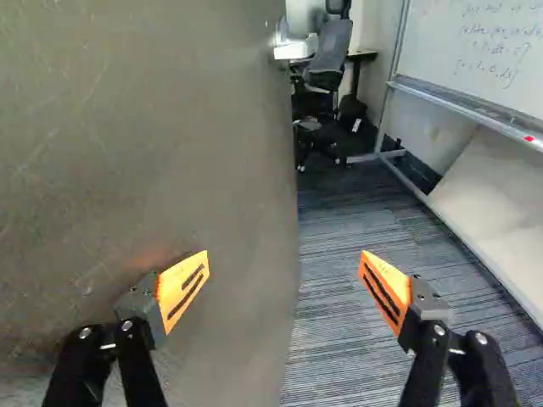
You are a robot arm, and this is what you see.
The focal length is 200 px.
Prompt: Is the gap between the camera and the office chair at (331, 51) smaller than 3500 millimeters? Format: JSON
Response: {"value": true}

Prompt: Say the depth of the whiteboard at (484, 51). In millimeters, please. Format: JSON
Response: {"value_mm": 787}

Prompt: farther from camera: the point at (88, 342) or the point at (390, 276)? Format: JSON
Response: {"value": "point at (390, 276)"}

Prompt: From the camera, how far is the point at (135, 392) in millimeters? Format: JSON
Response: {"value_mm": 77}

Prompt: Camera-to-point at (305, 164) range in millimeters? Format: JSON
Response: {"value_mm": 1950}

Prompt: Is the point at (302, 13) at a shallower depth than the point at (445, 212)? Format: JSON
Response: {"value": false}

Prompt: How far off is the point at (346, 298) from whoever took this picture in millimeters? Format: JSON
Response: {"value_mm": 990}

